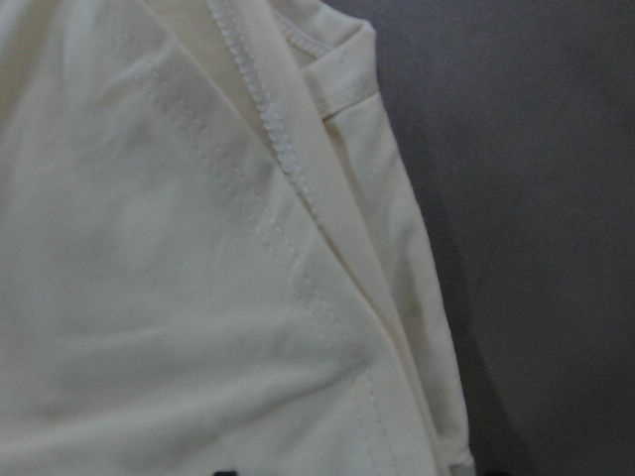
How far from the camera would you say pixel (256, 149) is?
From the viewpoint of this photo, pixel (256, 149) is 5.8 inches away.

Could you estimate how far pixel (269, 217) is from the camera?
Seen from the camera, pixel (269, 217) lies at a depth of 5.8 inches.

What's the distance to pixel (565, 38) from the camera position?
Pixel (565, 38) lies at roughly 5.4 inches from the camera.

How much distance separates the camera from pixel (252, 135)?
The estimated depth of pixel (252, 135) from the camera is 5.8 inches.

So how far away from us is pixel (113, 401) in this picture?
Measured from the camera, pixel (113, 401) is 6.0 inches away.

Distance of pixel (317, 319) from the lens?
The distance between the camera and pixel (317, 319) comes out to 5.6 inches.

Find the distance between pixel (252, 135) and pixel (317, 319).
The distance from pixel (252, 135) to pixel (317, 319) is 2.5 inches.

